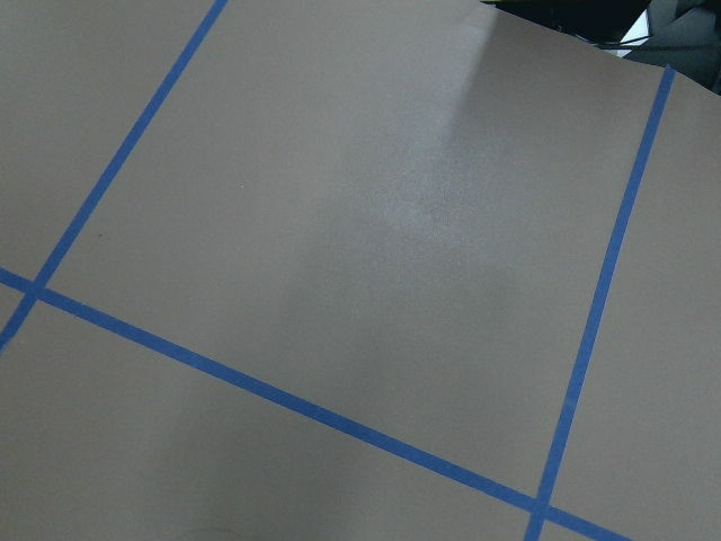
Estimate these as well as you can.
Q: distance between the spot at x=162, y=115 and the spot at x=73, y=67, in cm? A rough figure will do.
9 centimetres.

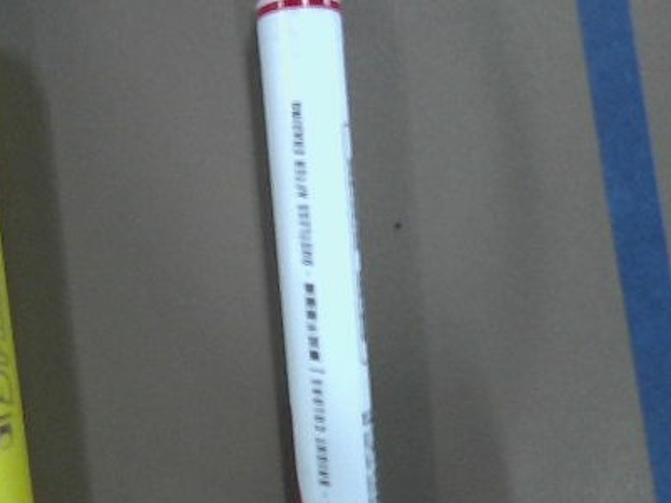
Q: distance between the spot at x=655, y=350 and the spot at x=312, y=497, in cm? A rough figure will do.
7 centimetres.

